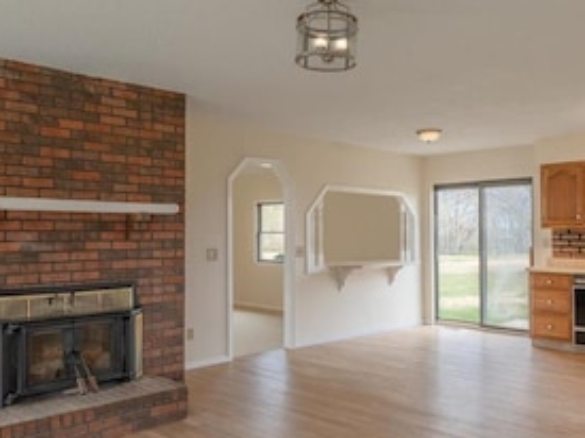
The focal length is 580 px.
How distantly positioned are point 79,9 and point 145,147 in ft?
5.47

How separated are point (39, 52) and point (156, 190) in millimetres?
1381

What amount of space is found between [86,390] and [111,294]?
28.3 inches

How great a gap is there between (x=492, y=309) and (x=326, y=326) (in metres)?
2.50

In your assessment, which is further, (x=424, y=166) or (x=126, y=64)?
(x=424, y=166)

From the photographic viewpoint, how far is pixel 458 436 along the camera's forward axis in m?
3.81

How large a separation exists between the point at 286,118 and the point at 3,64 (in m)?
2.74

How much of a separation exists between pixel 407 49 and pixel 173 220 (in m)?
2.37

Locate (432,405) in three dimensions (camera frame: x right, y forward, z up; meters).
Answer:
(1.11, 4.54, -1.47)

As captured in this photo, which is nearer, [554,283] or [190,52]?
[190,52]

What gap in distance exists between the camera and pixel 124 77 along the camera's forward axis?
14.4 ft

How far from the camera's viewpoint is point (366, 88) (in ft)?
15.2

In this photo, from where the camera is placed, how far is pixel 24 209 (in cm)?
380

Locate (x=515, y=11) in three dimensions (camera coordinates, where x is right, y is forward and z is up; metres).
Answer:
(1.19, 3.08, 1.10)

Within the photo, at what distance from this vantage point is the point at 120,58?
393cm

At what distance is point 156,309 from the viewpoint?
4705 mm

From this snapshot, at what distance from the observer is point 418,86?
458cm

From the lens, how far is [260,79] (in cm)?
445

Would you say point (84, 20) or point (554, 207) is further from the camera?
point (554, 207)

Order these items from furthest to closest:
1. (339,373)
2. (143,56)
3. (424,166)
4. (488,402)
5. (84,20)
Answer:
(424,166) > (339,373) > (488,402) > (143,56) > (84,20)

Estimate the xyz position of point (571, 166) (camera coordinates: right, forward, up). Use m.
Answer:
(3.32, 6.86, 0.62)

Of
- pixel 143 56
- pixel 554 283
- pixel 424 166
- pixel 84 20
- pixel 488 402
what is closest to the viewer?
pixel 84 20

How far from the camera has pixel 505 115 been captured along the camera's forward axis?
574 cm
